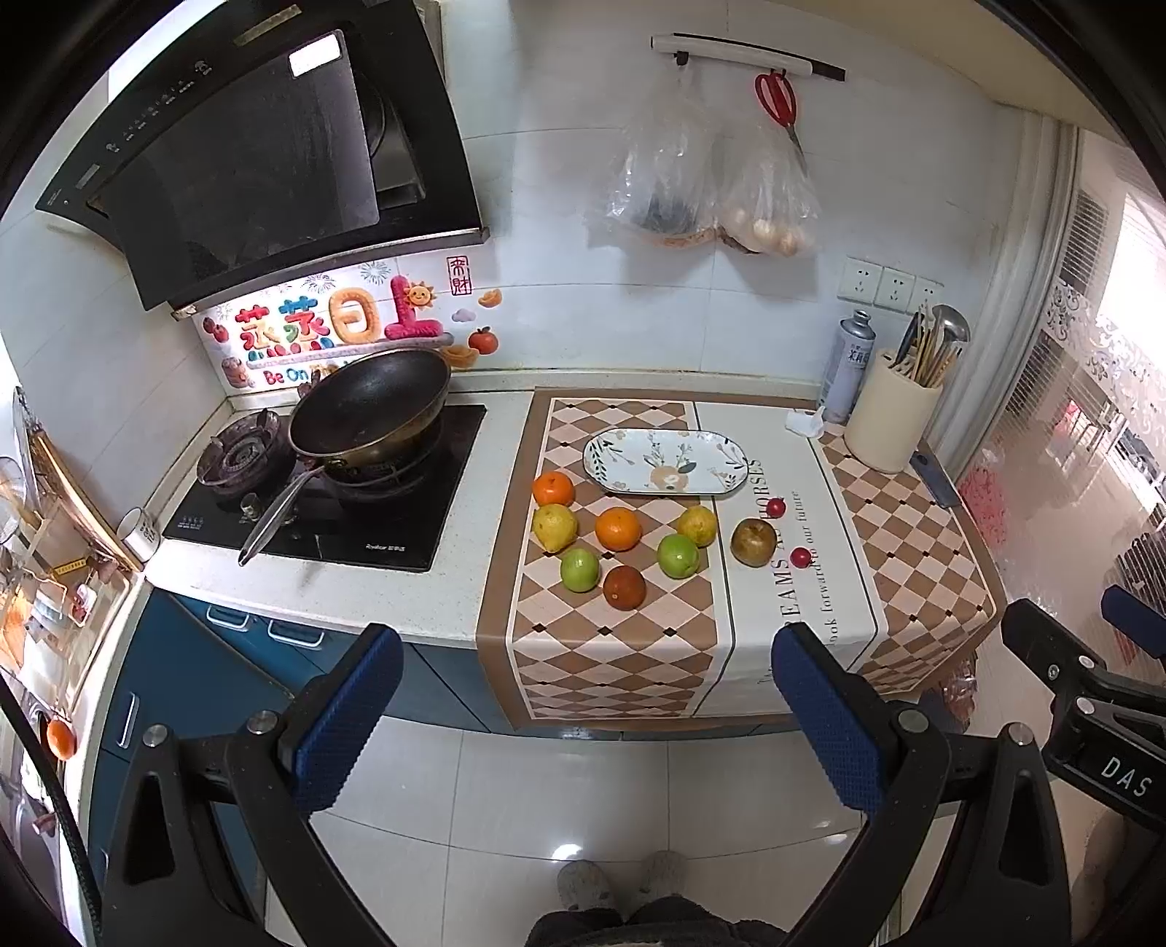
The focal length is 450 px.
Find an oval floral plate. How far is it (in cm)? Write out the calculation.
Position in the image: (621, 458)
Edge pixels: (583, 459), (746, 465)
Span in pixels = sqrt((746 - 583)^2 + (465 - 459)^2) = 163 px
Physical span: about 28.0 cm
Depth = focal length * physical span / span in pixels = 450 * 28.0 / 163 = 77.3 cm
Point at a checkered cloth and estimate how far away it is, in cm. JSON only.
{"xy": [933, 590], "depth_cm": 54.9}
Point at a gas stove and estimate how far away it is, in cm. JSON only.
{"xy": [394, 527], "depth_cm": 66.8}
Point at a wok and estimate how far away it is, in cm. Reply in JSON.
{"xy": [370, 409], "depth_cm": 77.8}
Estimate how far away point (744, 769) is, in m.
1.040
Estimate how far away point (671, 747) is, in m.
1.106
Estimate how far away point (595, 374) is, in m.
0.900
